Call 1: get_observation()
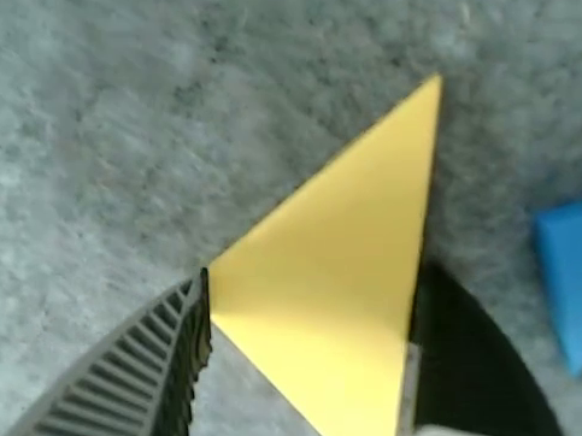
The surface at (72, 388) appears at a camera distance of 88 mm.
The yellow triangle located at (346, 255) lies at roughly 106 mm from the camera.
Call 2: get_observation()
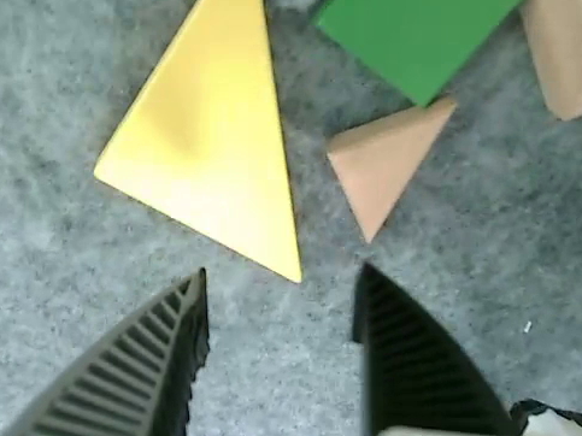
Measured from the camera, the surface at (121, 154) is 138 mm away.
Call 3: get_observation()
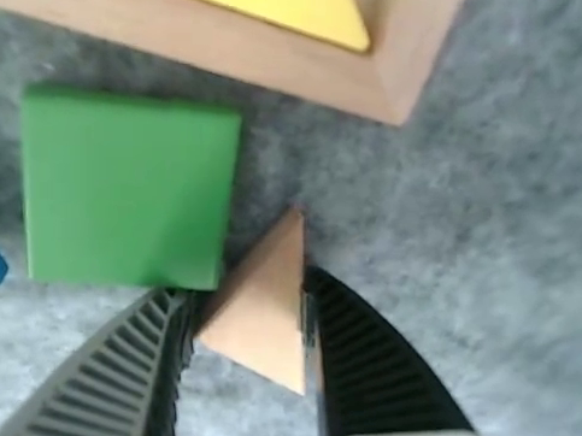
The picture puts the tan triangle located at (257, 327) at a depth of 117 mm.
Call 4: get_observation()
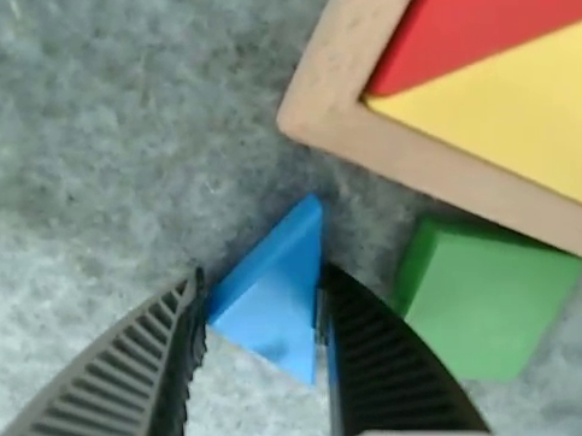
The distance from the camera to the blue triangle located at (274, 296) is 112 mm.
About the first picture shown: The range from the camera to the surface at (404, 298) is 107 mm.
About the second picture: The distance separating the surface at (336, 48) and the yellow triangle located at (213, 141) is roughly 39 mm.
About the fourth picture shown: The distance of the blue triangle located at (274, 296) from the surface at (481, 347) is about 49 mm.
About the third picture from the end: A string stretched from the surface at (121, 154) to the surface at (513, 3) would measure 102 mm.
